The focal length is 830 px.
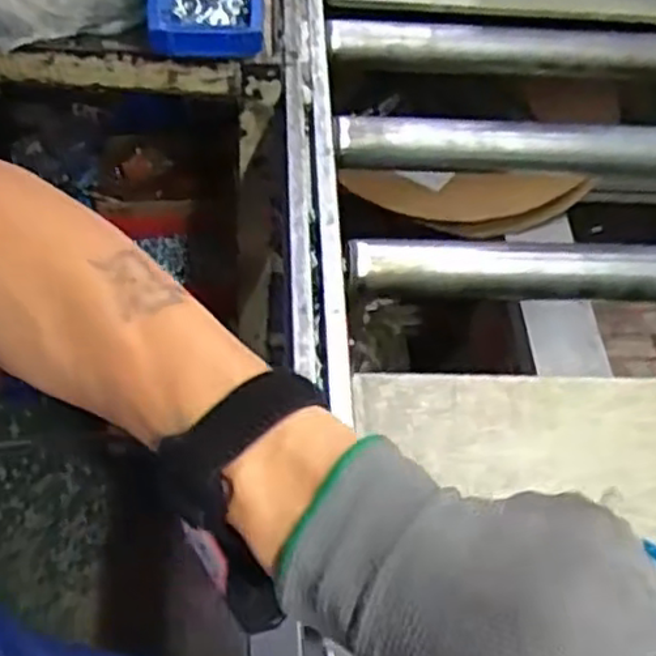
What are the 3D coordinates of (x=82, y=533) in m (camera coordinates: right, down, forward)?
(-0.367, 0.306, 1.242)

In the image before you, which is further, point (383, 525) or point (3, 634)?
point (3, 634)

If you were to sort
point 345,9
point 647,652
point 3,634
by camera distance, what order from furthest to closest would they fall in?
point 345,9
point 3,634
point 647,652

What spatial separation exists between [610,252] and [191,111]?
61.4 cm

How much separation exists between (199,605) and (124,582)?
116mm

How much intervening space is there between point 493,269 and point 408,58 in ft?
0.939

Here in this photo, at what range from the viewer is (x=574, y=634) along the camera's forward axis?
21.4cm

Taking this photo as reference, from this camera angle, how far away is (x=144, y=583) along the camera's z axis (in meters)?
1.216

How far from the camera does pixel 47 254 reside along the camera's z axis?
332 mm

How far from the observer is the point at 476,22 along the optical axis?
864mm

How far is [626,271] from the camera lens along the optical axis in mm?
704

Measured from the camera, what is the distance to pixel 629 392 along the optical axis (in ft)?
1.981

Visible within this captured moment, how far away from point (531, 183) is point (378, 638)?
80.3cm

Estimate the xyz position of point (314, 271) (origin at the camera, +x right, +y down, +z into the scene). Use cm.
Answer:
(-1.1, -4.6, 65.8)

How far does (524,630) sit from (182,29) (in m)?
0.617

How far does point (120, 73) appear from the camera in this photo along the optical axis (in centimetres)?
73.5

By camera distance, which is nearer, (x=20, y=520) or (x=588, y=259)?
(x=588, y=259)

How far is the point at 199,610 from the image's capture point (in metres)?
1.207

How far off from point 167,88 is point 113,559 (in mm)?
753

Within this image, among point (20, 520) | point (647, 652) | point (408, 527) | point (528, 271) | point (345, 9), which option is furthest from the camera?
point (20, 520)

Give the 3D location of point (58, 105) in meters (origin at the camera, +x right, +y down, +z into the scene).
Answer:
(-0.360, -0.297, 1.087)

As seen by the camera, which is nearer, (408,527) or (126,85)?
(408,527)

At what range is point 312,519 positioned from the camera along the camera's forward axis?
10.67 inches
